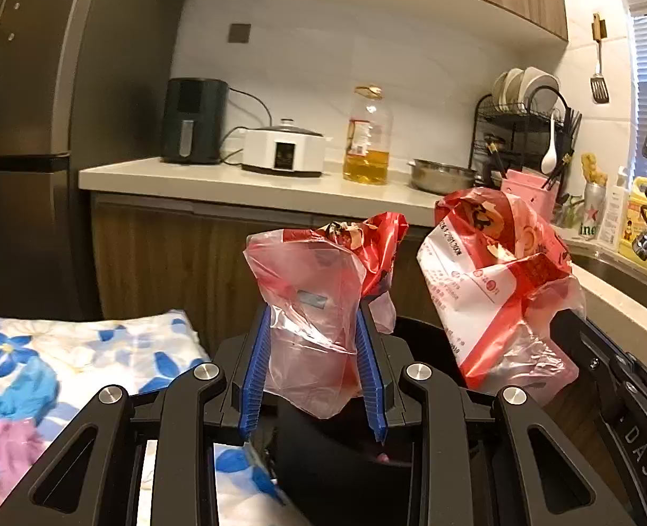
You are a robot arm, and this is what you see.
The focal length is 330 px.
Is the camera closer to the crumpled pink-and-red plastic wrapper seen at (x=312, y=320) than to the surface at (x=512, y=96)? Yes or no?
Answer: yes
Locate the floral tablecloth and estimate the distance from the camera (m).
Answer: (x=105, y=346), 0.353 m
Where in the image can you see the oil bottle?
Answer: (x=368, y=139)
